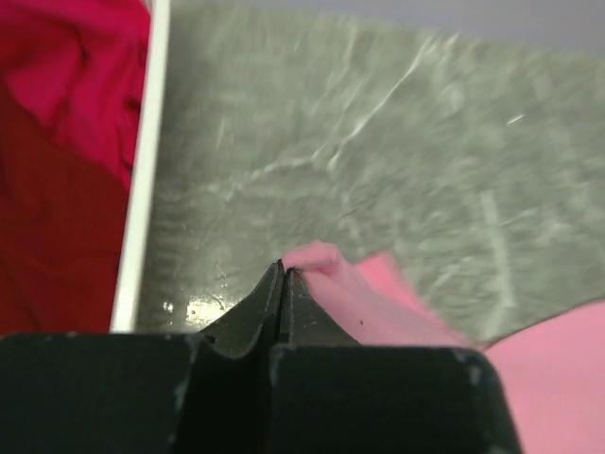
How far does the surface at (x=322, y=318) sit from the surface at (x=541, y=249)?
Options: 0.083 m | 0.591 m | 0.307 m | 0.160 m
0.307 m
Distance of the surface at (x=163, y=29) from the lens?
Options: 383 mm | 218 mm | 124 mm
218 mm
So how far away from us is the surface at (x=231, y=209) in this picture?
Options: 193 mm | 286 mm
286 mm
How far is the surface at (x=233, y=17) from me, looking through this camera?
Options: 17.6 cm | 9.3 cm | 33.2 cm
33.2 cm
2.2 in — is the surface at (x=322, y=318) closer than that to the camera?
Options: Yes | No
No
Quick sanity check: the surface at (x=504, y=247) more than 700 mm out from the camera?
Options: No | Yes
No
